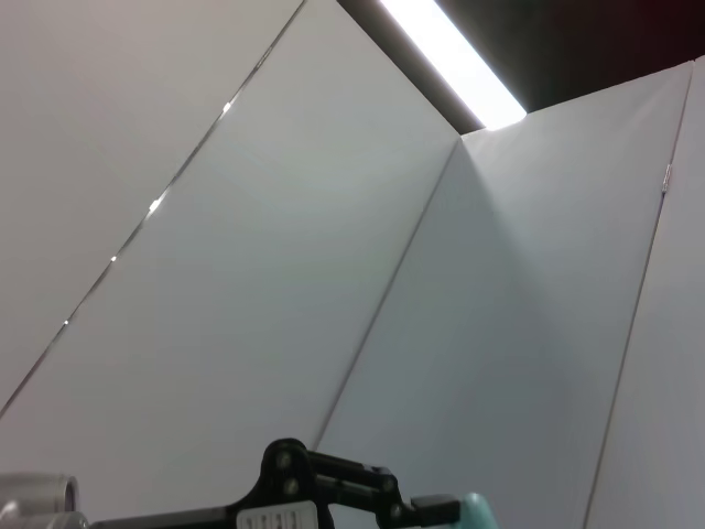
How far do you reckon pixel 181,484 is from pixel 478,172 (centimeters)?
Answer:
62.4
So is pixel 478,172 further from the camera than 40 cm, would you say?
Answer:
Yes
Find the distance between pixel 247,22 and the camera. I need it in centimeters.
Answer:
94.4
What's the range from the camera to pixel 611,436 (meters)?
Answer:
0.622
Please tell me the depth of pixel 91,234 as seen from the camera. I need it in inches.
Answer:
30.6
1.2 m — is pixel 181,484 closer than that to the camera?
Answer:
Yes
